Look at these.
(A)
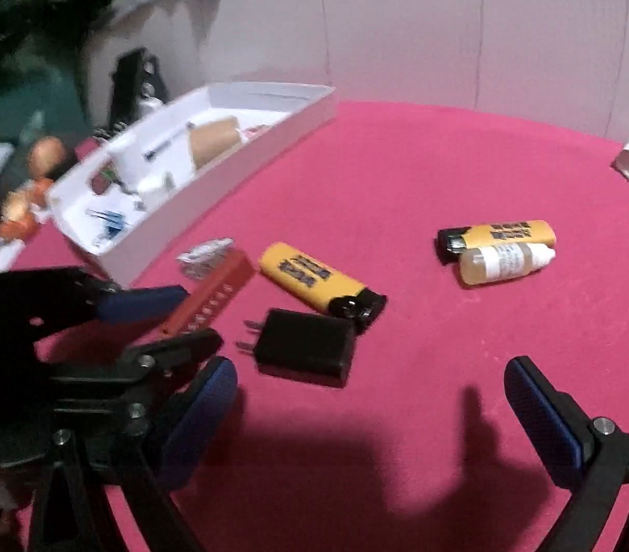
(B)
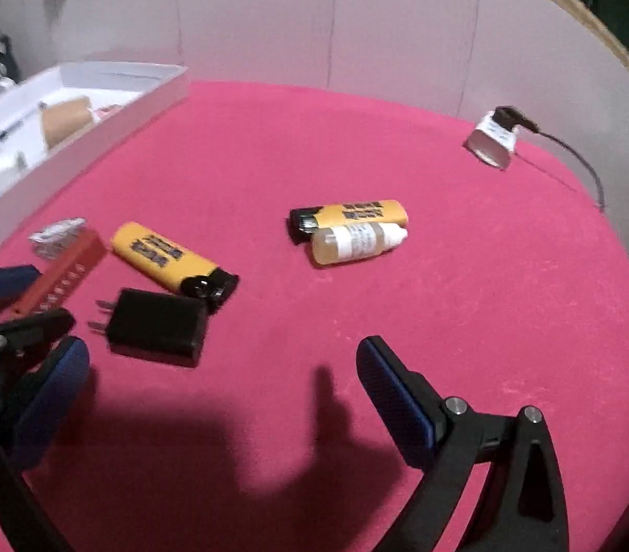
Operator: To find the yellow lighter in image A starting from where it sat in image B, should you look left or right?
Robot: Right
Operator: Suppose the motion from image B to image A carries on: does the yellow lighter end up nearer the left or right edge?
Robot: Right
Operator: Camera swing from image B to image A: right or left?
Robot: Left
